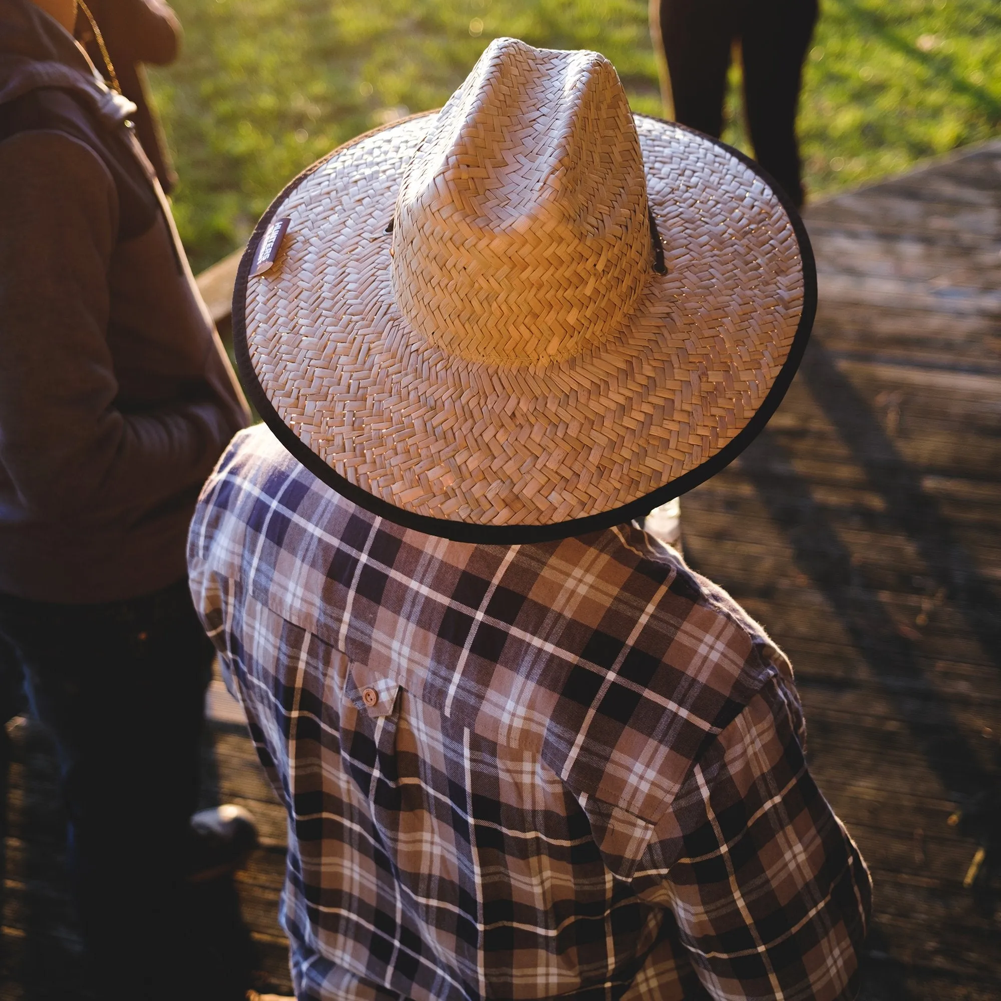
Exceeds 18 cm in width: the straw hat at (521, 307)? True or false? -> True
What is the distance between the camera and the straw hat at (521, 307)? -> Around 93.7 cm
